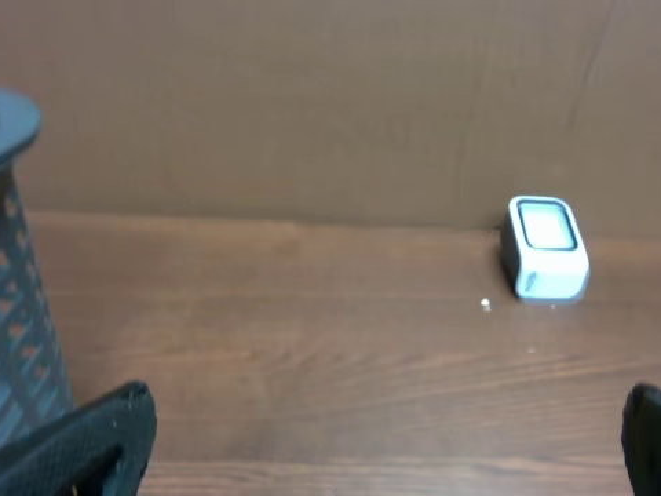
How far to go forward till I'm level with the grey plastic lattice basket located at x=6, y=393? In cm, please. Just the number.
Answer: 12.0
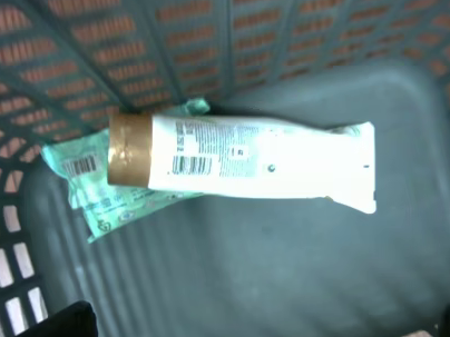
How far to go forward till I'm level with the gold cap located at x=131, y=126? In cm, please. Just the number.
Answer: 14.6
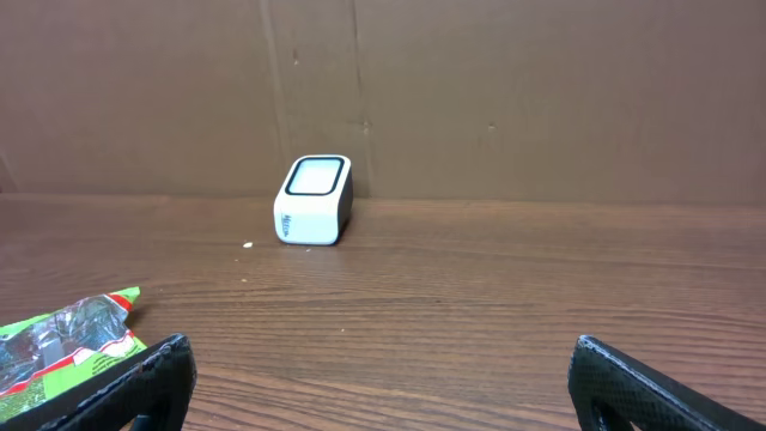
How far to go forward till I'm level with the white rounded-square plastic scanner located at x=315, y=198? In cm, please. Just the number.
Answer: 40.9
